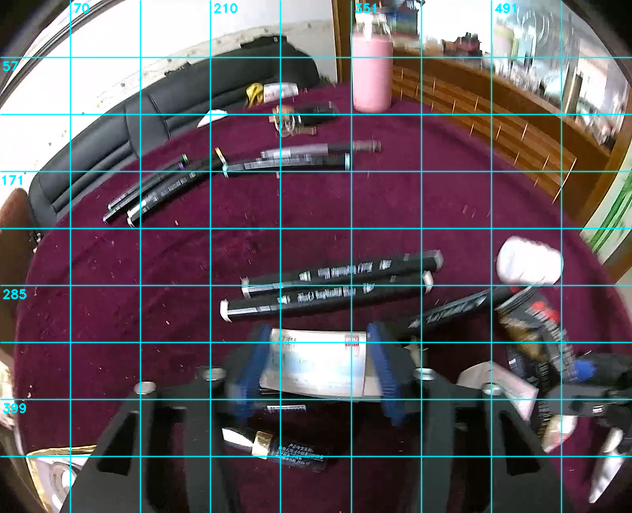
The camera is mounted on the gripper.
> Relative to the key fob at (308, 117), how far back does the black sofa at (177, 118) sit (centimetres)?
54.8 centimeters.
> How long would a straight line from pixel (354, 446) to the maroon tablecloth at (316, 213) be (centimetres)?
~18.3 centimeters
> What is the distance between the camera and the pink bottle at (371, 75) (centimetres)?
That's 28.5 centimeters.
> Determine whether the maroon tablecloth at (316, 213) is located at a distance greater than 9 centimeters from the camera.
Yep.
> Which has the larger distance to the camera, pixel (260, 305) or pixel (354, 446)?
Pixel (260, 305) is further away.
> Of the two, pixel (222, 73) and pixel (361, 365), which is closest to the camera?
Pixel (361, 365) is closer to the camera.
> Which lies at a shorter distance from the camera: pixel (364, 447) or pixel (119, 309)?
The nearer one is pixel (364, 447).
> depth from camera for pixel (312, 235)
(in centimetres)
Roughly 19.7 centimeters from the viewpoint.
